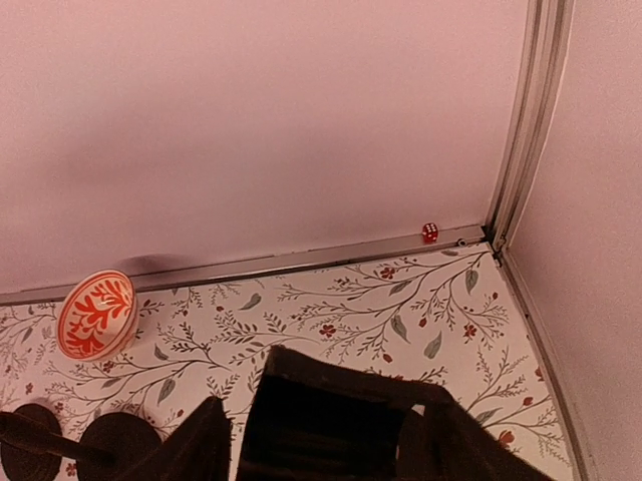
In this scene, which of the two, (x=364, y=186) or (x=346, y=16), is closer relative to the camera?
(x=346, y=16)

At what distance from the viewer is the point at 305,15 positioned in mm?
226

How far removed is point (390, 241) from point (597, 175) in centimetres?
25.4

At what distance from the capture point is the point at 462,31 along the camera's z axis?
0.789 feet

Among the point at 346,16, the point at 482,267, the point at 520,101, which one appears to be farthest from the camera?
the point at 482,267

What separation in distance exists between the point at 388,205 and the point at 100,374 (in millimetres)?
392

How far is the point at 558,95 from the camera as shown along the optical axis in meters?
0.253

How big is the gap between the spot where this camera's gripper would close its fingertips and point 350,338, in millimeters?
238

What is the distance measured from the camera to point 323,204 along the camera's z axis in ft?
1.234

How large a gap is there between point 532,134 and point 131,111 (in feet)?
1.276

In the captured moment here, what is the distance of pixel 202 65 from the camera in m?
0.246

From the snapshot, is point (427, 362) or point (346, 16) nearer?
point (346, 16)

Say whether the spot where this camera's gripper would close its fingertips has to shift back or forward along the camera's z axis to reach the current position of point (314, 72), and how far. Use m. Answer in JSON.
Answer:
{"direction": "forward", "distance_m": 0.171}

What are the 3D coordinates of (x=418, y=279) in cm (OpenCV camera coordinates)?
(10.5, 4.4, 36.1)

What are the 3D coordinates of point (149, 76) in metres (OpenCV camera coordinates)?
(-0.147, -0.138, 0.244)

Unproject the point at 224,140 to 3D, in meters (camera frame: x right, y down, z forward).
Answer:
(-0.092, -0.092, 0.303)

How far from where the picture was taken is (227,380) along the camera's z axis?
12.10 inches

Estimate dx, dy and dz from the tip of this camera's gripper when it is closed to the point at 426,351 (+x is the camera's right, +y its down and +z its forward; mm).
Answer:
(98, 55, 211)

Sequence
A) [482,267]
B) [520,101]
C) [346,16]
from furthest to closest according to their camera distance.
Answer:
[482,267]
[520,101]
[346,16]

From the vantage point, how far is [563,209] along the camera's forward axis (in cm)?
28.3

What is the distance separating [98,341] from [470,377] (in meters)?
0.403

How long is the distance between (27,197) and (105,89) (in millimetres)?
198

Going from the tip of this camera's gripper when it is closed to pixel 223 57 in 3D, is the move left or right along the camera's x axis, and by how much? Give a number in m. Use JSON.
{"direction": "left", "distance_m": 0.082}

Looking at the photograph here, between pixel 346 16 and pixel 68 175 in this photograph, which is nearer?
pixel 346 16

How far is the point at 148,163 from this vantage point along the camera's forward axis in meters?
0.308

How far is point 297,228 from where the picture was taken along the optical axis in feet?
1.314

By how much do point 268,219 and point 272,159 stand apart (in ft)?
0.272
